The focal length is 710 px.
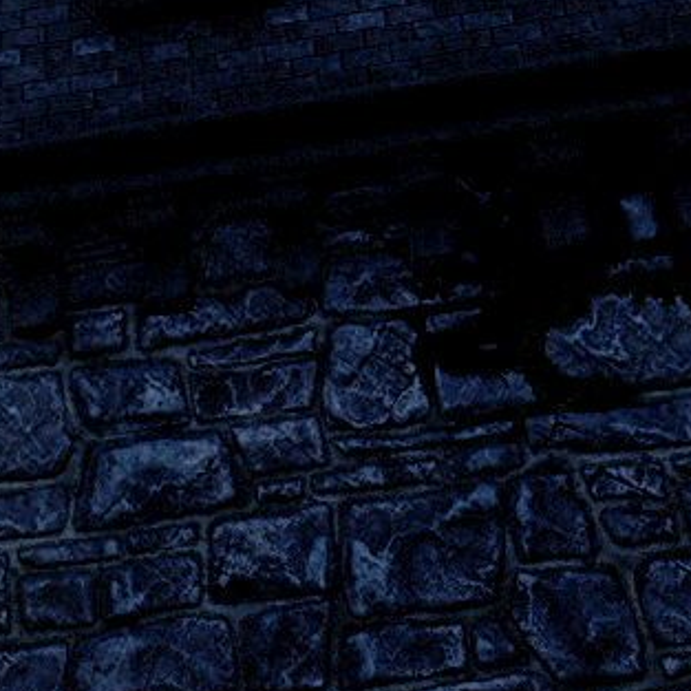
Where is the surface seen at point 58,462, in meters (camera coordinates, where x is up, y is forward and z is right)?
(-0.82, 5.43, -2.10)

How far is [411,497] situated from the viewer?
5138 mm

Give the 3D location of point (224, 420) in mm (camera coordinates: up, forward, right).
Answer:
(-519, 5333, -884)

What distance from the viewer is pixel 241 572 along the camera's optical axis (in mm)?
5209

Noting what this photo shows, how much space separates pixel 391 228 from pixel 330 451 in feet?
5.64

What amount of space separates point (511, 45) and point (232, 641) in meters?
4.65

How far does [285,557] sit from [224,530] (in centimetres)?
48

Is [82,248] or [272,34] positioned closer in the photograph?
[272,34]

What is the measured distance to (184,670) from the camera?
5.19 metres

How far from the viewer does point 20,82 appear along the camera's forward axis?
526 cm

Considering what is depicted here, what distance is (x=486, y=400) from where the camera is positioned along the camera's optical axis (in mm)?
5152

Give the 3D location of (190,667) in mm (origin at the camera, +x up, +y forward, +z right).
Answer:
(-2163, 5183, -1046)

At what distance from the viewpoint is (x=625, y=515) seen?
4.98 meters

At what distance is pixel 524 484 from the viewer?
5067mm

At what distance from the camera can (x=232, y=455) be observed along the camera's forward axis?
5.30 metres

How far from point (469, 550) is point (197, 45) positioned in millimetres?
4170

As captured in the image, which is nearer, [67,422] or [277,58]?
[277,58]

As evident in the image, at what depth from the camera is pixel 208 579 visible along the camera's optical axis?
206 inches

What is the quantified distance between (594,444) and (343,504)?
6.00 feet

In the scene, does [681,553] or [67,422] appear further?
[67,422]

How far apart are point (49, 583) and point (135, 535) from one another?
0.69 m
